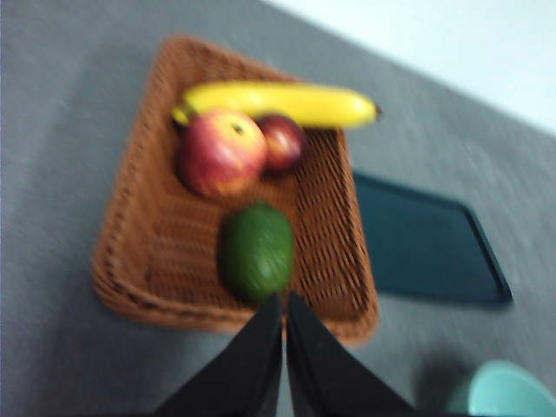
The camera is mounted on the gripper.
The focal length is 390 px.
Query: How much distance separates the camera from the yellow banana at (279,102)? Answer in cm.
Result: 38.0 centimetres.
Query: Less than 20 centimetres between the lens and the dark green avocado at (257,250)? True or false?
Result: False.
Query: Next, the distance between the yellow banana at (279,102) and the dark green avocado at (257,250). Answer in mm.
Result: 168 millimetres.
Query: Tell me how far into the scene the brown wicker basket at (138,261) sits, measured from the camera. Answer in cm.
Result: 27.2 centimetres.
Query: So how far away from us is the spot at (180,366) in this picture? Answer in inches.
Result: 10.4 inches.
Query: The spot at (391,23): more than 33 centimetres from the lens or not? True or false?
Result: True.
